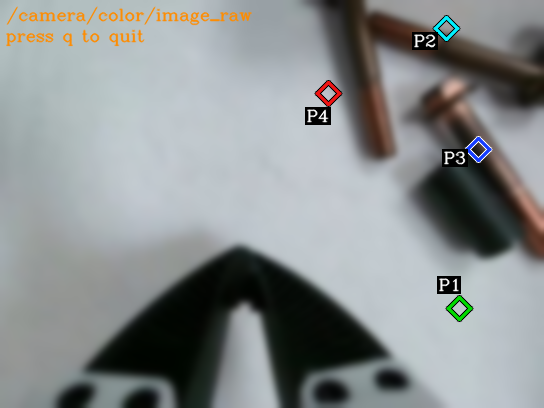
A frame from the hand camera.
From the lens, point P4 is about 6.1 in away.
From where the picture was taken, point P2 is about 6.2 in away.
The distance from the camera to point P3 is 5.5 in.
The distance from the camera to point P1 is 5.5 in.
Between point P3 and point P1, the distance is 2.3 in.
